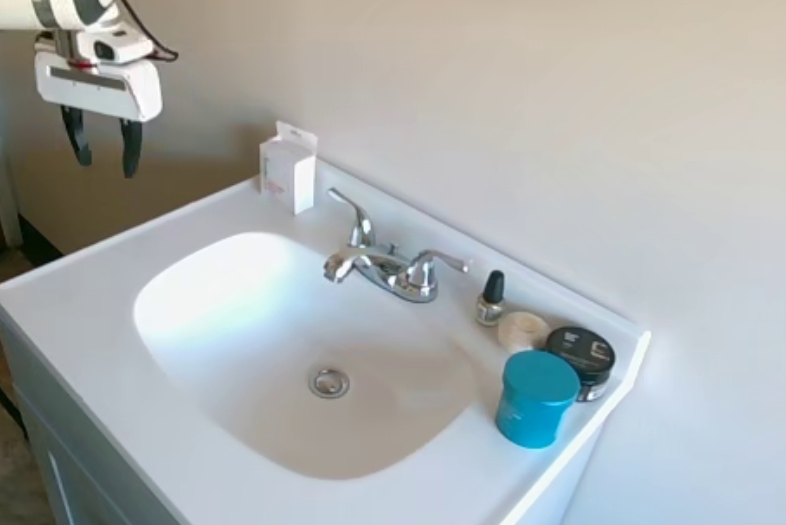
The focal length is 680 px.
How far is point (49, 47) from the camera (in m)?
0.939
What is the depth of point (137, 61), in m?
0.878
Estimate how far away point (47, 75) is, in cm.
94.5
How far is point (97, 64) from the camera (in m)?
0.871
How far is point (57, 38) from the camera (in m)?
0.866
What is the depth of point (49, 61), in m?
0.931
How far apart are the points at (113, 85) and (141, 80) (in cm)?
4.7
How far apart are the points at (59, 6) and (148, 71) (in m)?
0.152
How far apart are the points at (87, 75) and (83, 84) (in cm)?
1.4
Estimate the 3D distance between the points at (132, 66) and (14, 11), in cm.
15.6
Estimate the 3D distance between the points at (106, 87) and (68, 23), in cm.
13.3
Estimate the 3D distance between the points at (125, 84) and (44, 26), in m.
0.126
